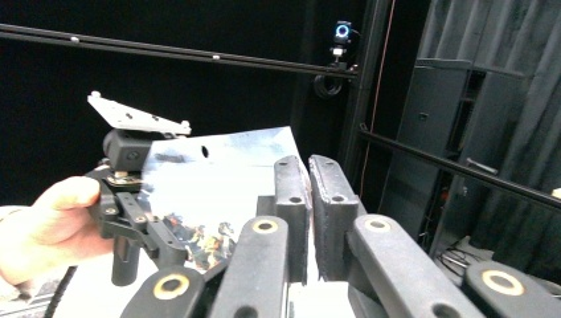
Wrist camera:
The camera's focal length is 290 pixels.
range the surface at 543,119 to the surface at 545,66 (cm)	28
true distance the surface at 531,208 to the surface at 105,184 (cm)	212
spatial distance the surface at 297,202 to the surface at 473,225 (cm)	226
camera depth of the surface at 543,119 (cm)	158
